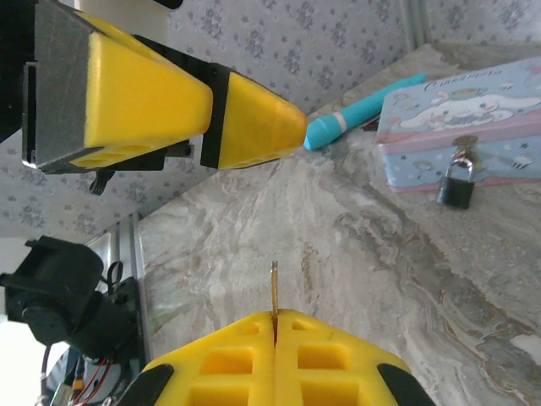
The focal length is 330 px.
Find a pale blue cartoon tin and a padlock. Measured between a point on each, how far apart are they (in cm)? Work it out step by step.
Pale blue cartoon tin: pixel (485, 110), depth ~ 33.4 cm
Padlock: pixel (455, 192), depth ~ 34.4 cm
Offset across the image ~ 8.7 cm
Depth offset = 34.4 - 33.4 = 1.0 cm
Distance = sqrt(offset across the image**2 + depth offset**2) = sqrt(8.7**2 + 1.0**2) = 8.8 cm
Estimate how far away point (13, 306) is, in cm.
31.0
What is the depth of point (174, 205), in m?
0.62
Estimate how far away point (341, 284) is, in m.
0.34
